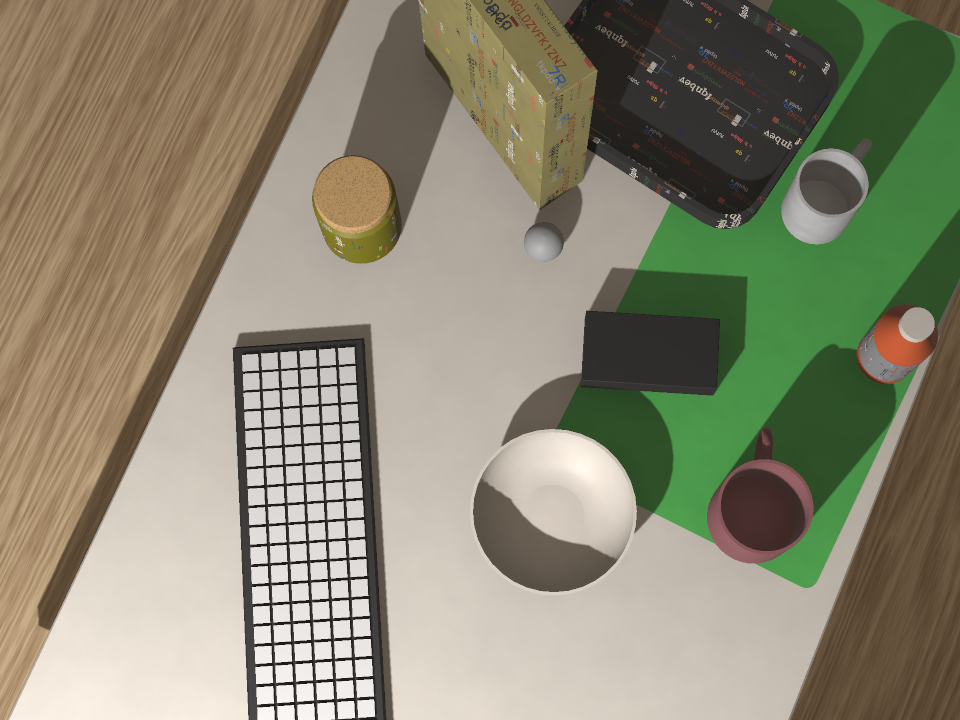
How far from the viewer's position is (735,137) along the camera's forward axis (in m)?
1.839

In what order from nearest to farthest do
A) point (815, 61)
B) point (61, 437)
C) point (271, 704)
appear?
point (271, 704)
point (815, 61)
point (61, 437)

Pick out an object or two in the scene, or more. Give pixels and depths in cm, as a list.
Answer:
- jar [357,209]: 170.9 cm
- mug [826,193]: 182.5 cm

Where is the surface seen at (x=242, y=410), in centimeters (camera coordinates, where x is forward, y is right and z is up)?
(177.9, -23.3, -5.0)

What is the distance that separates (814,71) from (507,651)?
2.179ft

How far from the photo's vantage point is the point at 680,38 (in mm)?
1861

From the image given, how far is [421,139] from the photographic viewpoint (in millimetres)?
1847

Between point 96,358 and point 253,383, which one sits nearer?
point 253,383

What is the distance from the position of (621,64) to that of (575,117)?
0.872 ft

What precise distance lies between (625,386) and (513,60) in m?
0.386

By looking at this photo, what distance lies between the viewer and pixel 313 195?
5.680ft

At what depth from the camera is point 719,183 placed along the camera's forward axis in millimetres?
1829

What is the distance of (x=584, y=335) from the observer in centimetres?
177.6

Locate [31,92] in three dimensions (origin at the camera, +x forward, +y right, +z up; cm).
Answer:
(268.6, -66.4, 39.6)

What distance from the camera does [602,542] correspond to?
175.0 cm

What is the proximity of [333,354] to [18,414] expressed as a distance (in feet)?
3.140

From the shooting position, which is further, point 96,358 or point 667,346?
point 96,358

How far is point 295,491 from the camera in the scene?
1.759 metres
